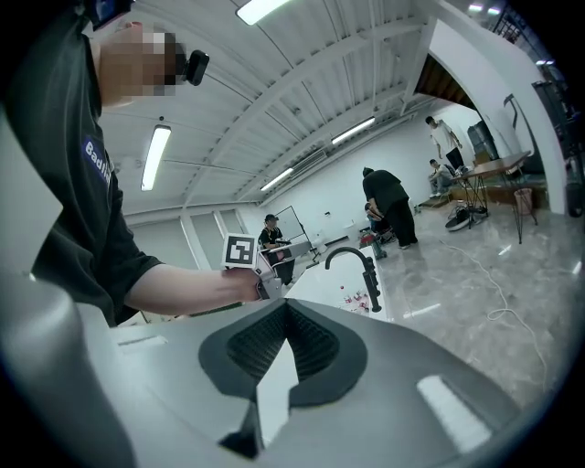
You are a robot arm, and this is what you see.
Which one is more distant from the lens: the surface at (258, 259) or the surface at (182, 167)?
For the surface at (258, 259) versus the surface at (182, 167), the deeper object is the surface at (182, 167).
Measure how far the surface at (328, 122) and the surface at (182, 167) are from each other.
The distance from the surface at (328, 122) to the surface at (182, 167) is 326.3 cm.
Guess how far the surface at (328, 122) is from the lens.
In this image, the depth of the surface at (328, 122) is roughly 268.7 cm.
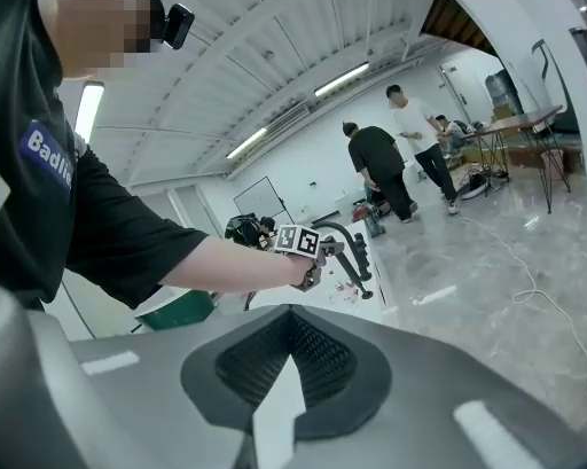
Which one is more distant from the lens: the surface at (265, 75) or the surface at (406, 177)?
For the surface at (265, 75) versus the surface at (406, 177), the deeper object is the surface at (406, 177).
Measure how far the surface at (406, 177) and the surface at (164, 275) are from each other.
The distance from the surface at (406, 177) to the surface at (164, 275) is 428.2 cm.
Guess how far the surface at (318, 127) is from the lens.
In this image, the depth of the surface at (318, 127) is roughly 406.8 cm.
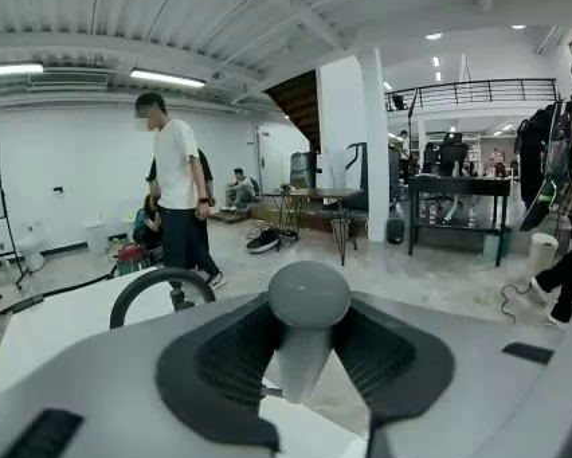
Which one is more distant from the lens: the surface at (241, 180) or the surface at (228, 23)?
For the surface at (241, 180) versus the surface at (228, 23), the deeper object is the surface at (241, 180).
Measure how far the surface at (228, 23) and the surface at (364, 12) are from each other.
The distance from the surface at (228, 23) to the surface at (364, 12) is 172.4 cm.
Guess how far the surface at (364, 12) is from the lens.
In this image, the depth of the surface at (364, 12) is roughly 150.5 cm.
